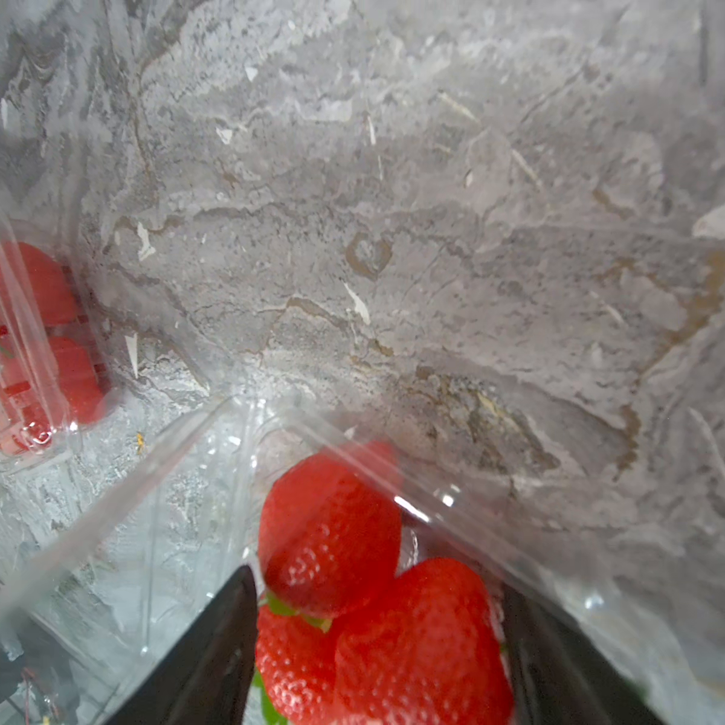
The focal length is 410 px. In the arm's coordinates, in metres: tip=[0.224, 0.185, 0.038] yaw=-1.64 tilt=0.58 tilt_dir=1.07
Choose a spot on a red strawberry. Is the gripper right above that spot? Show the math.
Red strawberry: pixel (417, 650)
Where the gripper would land: (391, 582)
Gap right in the picture ≈ 0.011 m
Gap up in the picture ≈ -0.004 m
Picture right, in the arm's axes = (cos(yaw), sin(yaw)) = (cos(-1.64), sin(-1.64)) = (-0.069, -0.998)
Picture up, in the arm's axes = (-sin(yaw), cos(yaw)) = (0.998, -0.069)
Move = gap right · picture right + gap up · picture up = 0.011 · (-0.069, -0.998) + (-0.004) · (0.998, -0.069) = (-0.005, -0.011) m
Target = tip + move = (0.224, 0.185) + (-0.005, -0.011) = (0.219, 0.174) m
Length of the move = √((-0.005)² + (-0.011)²) = 0.012 m
Lined up (within 0.02 m)? 0.012 < 0.02, so yes
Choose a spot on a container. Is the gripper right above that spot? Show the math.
Container: pixel (131, 572)
Where the gripper would land: (391, 582)
Gap right in the picture ≈ -0.187 m
Gap up in the picture ≈ -0.096 m, after correcting for the viewing angle (in raw pixels, the point is above the landing spot)
Picture right, in the arm's axes = (cos(yaw), sin(yaw)) = (cos(-1.64), sin(-1.64)) = (-0.069, -0.998)
Picture up, in the arm's axes = (-sin(yaw), cos(yaw)) = (0.998, -0.069)
Move = gap right · picture right + gap up · picture up = -0.187 · (-0.069, -0.998) + (-0.096) · (0.998, -0.069) = (-0.083, 0.193) m
Target = tip + move = (0.224, 0.185) + (-0.083, 0.193) = (0.141, 0.378) m
Length of the move = √((-0.083)² + 0.193²) = 0.210 m
Lined up (within 0.02 m)? 0.210 ≥ 0.02, so no
